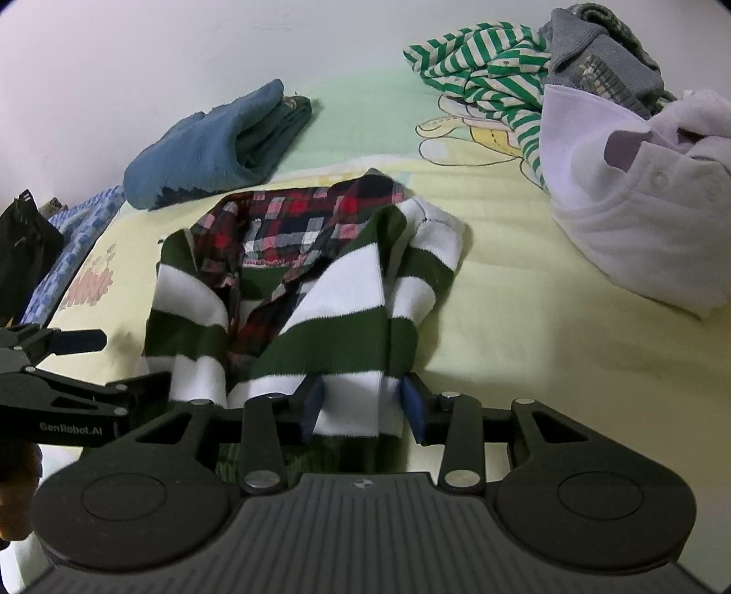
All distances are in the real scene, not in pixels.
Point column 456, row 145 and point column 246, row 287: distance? About 21.3 centimetres
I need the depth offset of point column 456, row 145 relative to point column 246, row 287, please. About 4.9 centimetres
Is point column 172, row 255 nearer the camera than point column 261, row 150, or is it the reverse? Point column 172, row 255
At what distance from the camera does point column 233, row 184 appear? About 30.2 centimetres
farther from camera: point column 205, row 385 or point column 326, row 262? Point column 326, row 262
